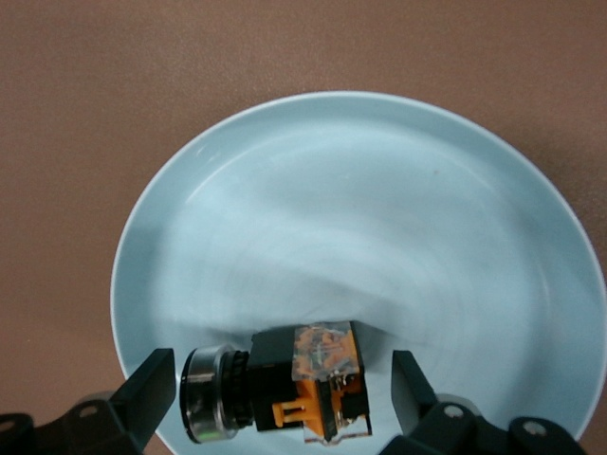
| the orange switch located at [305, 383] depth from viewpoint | 0.125 m |
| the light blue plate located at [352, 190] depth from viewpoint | 0.137 m |
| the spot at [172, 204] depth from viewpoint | 0.141 m |
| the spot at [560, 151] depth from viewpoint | 0.128 m |
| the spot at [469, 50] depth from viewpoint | 0.125 m |
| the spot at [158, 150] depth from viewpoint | 0.151 m |
